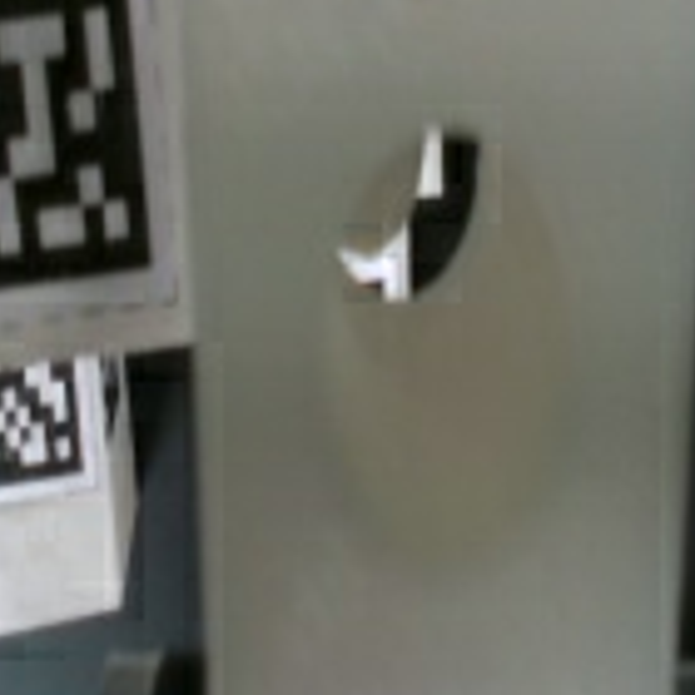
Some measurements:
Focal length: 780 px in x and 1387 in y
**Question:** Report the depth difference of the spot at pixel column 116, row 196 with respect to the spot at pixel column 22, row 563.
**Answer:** -8.4 centimeters

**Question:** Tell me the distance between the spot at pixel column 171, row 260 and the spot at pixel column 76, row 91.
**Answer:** 1.5 centimeters

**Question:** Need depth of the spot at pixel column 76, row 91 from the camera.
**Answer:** 9.0 centimeters

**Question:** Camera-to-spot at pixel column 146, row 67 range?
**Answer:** 8.9 centimeters

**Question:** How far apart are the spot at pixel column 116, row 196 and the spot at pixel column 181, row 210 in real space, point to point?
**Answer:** 0.7 centimeters

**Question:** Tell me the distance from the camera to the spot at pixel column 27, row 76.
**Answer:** 8.9 centimeters

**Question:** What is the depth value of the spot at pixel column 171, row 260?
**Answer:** 9.4 centimeters

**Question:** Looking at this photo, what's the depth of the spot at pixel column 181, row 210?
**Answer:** 9.3 centimeters

